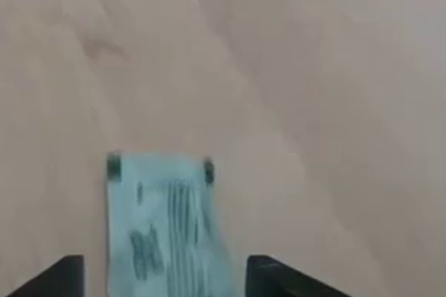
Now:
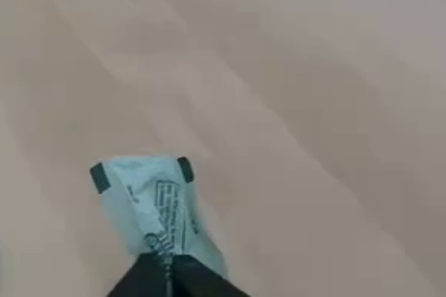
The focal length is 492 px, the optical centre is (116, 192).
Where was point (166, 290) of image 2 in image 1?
on the gripper
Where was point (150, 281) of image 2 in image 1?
on the gripper
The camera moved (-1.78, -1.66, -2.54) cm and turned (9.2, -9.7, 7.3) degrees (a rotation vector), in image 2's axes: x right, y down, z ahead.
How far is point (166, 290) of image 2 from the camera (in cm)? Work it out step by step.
In image 1: it moves with the camera, so can't triangulate
Depth ~ 8.7 cm
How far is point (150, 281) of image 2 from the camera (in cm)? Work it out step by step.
In image 1: it moves with the camera, so can't triangulate
Depth ~ 9.0 cm
